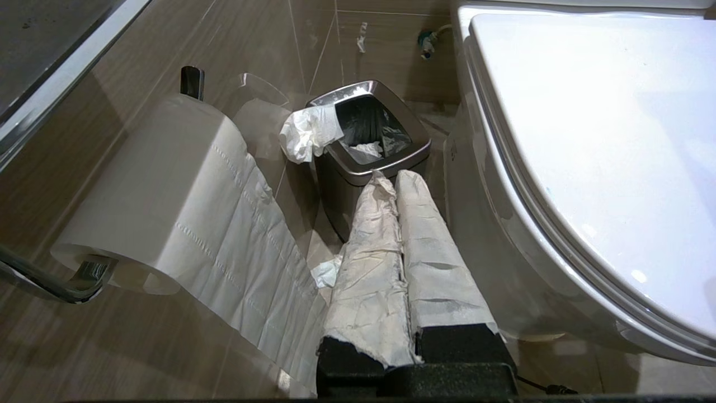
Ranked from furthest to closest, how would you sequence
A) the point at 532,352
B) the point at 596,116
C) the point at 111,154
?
the point at 532,352, the point at 596,116, the point at 111,154

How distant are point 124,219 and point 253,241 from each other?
97 mm

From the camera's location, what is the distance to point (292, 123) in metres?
0.613

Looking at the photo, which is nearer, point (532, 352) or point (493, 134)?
point (493, 134)

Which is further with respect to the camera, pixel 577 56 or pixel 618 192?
pixel 577 56

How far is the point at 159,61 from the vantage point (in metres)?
0.271

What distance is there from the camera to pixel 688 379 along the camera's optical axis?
0.657 meters

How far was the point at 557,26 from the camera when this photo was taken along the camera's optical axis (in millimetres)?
523

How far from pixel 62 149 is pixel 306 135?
0.433 m

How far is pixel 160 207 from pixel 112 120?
0.105 meters

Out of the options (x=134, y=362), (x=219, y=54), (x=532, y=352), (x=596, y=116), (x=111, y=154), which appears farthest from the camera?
(x=532, y=352)

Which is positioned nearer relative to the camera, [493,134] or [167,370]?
[167,370]

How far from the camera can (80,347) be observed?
0.236 metres

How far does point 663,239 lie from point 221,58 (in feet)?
1.511

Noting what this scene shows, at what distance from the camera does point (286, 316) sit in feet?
1.090

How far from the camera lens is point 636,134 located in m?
0.405

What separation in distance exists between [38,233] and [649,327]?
0.458 metres

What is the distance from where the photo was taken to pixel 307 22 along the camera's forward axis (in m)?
0.663

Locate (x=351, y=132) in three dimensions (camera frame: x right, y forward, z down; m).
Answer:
(-0.014, 0.779, -0.164)

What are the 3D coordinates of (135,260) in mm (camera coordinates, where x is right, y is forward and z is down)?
(-101, 164, 24)

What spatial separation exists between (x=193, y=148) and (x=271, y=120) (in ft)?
1.156

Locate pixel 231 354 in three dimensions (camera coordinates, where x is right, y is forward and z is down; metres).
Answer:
(-0.168, 0.478, 0.193)

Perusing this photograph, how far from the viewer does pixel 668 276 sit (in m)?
0.317
